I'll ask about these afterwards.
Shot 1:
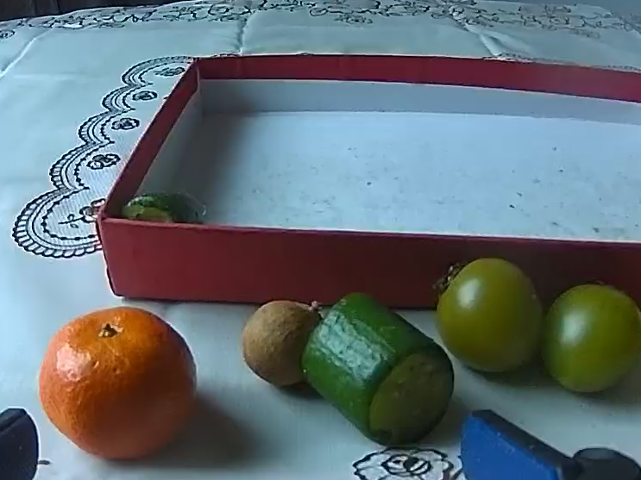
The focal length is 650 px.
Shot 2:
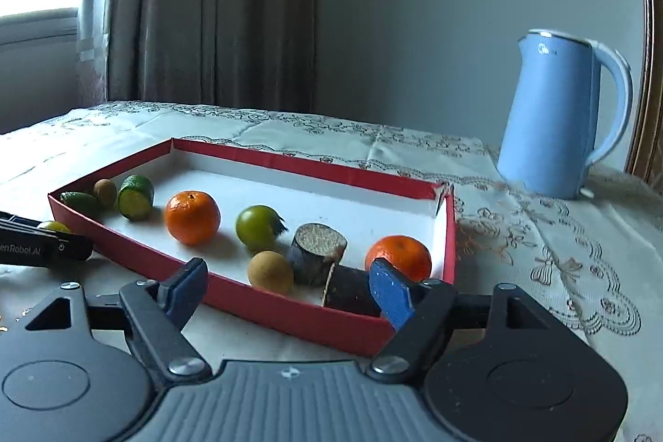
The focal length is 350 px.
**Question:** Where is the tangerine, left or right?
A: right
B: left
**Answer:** B

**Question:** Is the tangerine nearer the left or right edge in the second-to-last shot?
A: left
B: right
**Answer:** A

